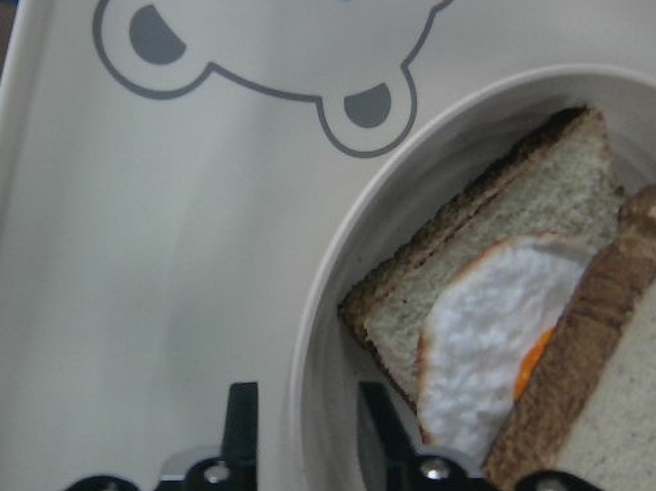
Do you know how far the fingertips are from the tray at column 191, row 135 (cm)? About 8.7 centimetres straight-line.
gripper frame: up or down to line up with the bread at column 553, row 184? The gripper should go up.
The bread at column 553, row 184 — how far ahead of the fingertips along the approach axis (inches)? Roughly 1.5 inches.
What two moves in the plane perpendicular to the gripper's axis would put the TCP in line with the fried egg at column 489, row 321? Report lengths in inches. Move 2.2 inches right and 0.8 inches up.
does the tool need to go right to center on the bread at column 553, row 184 Yes
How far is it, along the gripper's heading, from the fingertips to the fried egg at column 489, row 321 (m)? 0.024 metres forward.
